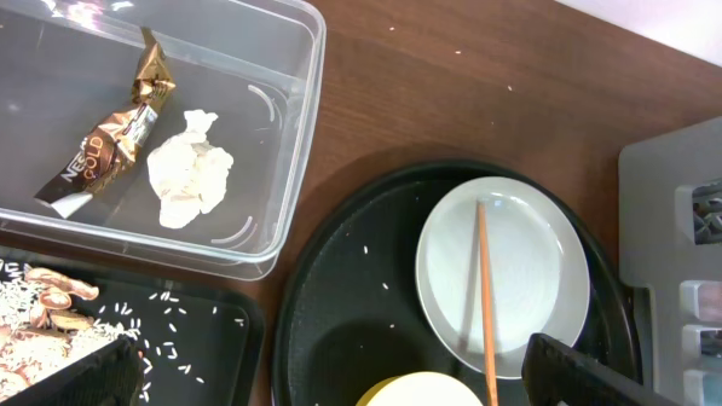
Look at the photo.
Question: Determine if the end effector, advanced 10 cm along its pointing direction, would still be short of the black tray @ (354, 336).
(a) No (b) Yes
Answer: (b)

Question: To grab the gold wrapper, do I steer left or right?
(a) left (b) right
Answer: (a)

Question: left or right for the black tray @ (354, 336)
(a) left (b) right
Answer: (b)

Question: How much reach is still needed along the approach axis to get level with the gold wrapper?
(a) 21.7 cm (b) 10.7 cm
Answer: (a)

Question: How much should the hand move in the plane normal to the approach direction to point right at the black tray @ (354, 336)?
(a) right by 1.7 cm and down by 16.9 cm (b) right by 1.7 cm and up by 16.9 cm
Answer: (a)

